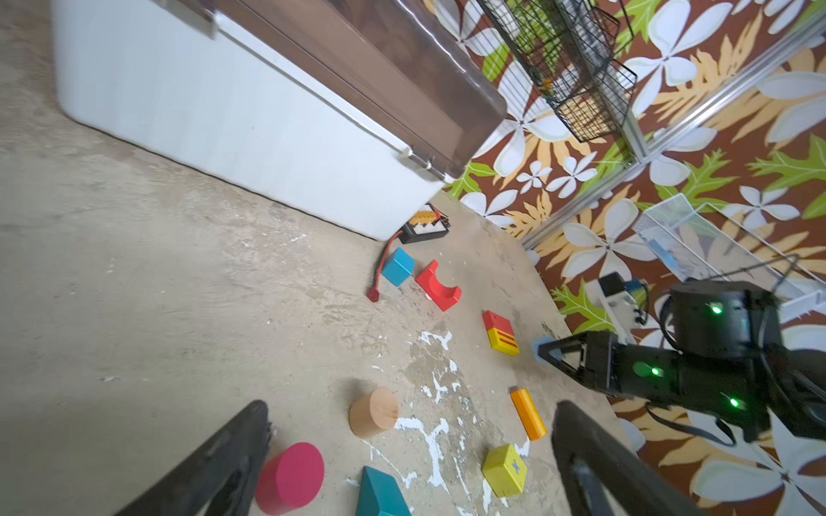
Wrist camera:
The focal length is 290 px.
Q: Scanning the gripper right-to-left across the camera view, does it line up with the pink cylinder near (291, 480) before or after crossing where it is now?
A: After
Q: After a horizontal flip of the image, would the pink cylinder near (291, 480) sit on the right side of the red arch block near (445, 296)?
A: Yes
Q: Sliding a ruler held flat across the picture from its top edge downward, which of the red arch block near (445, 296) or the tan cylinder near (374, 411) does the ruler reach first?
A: The red arch block
